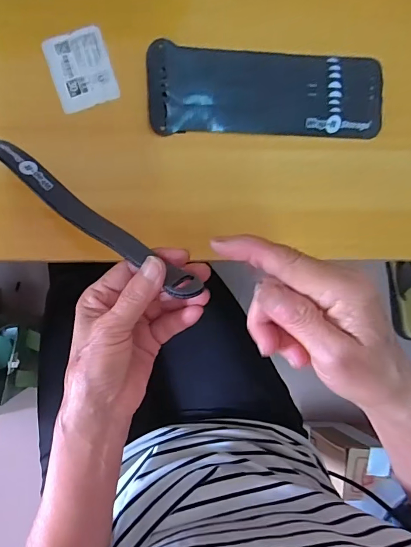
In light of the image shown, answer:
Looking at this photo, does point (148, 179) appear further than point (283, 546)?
Yes

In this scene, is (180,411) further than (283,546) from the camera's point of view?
Yes

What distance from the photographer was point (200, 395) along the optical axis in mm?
473

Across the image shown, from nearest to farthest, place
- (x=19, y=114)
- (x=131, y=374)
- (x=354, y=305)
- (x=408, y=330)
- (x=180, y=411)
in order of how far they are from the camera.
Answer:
(x=354, y=305) < (x=131, y=374) < (x=19, y=114) < (x=180, y=411) < (x=408, y=330)

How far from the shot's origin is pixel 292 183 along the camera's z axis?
1.256 feet

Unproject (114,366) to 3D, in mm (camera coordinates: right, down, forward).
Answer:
(-58, 59, 237)

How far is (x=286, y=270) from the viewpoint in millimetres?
230

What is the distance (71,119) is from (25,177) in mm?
86

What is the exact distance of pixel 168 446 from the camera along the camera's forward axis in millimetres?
385

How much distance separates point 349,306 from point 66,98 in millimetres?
277

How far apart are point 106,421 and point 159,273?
0.105 metres

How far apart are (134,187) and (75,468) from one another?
0.239 metres

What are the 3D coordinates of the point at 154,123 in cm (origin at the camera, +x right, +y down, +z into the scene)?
(-4.8, -12.0, 35.7)

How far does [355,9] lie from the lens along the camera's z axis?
44.5 centimetres

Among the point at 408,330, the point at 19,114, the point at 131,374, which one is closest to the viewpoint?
the point at 131,374

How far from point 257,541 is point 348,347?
0.164 metres

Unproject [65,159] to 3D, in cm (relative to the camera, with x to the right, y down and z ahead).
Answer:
(-12.1, -9.3, 34.1)

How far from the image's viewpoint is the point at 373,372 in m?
0.229

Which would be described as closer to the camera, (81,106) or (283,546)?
(283,546)

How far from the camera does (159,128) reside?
14.09 inches

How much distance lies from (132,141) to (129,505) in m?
0.330

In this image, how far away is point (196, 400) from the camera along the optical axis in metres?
0.470

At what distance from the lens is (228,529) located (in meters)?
0.287
